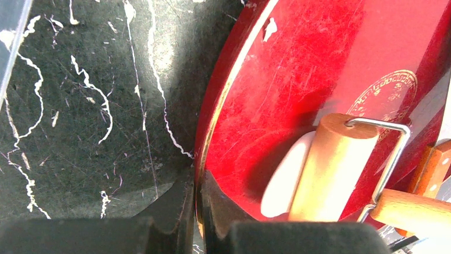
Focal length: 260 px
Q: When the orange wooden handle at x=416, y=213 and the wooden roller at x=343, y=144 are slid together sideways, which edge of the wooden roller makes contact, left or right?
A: Right
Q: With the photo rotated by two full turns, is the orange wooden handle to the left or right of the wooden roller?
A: Right
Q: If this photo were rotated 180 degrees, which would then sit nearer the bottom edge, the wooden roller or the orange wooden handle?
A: The wooden roller
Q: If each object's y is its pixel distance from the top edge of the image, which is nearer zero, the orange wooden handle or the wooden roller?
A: The wooden roller
